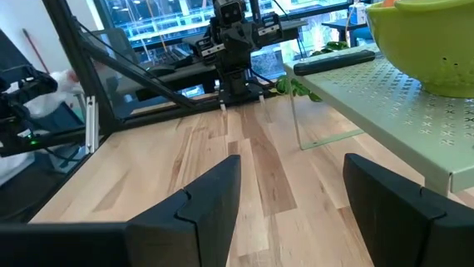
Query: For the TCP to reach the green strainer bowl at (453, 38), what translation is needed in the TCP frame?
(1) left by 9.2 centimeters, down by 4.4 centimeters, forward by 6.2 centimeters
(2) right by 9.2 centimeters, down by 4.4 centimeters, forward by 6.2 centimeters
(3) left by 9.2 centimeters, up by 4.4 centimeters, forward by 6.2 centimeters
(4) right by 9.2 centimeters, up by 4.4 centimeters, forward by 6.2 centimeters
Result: 4
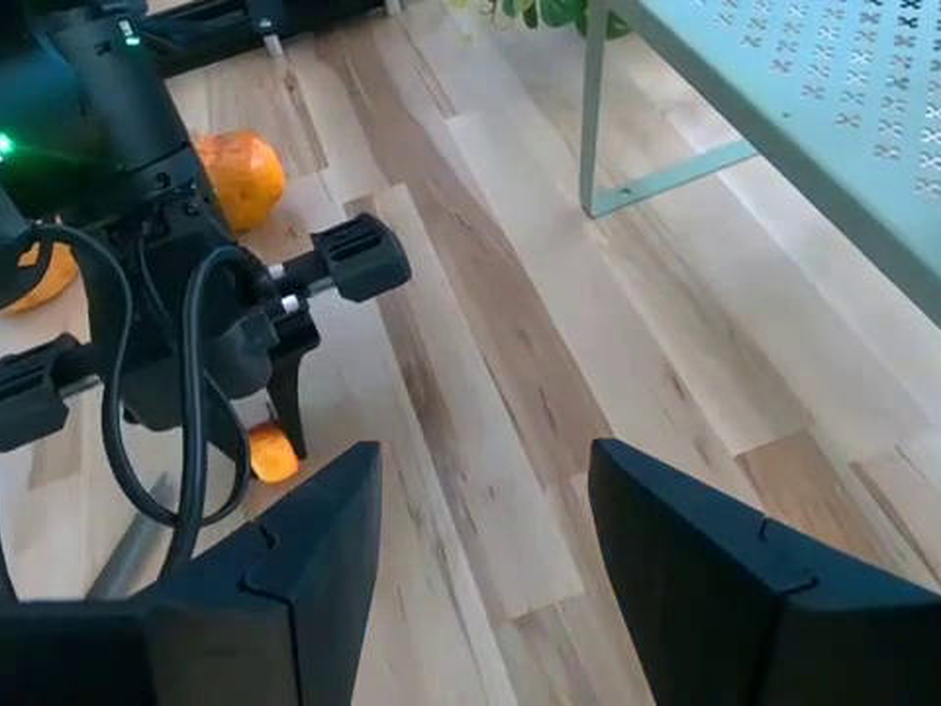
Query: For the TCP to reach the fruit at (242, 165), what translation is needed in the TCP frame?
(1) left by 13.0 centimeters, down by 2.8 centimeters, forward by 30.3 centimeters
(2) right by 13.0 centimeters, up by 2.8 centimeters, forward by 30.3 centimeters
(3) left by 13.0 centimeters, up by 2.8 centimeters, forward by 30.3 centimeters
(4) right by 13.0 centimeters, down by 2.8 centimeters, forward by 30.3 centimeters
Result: 3
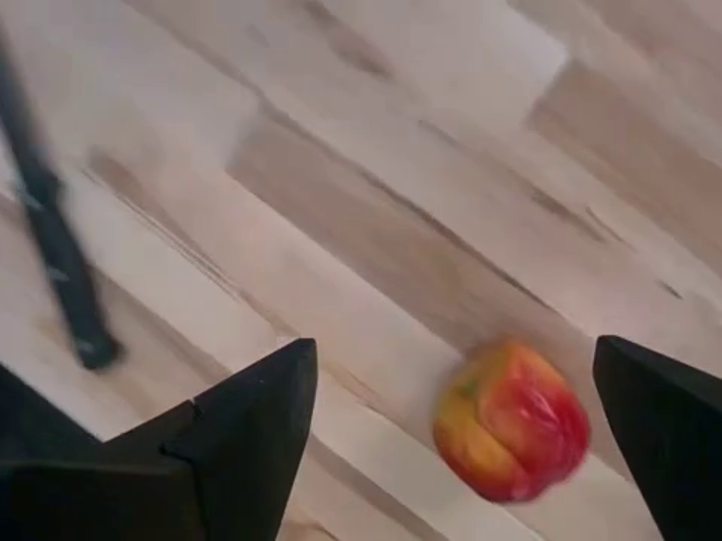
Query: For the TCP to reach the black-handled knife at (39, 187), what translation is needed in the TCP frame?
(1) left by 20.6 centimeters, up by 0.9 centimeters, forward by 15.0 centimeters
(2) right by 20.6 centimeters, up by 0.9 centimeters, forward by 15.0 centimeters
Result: 1
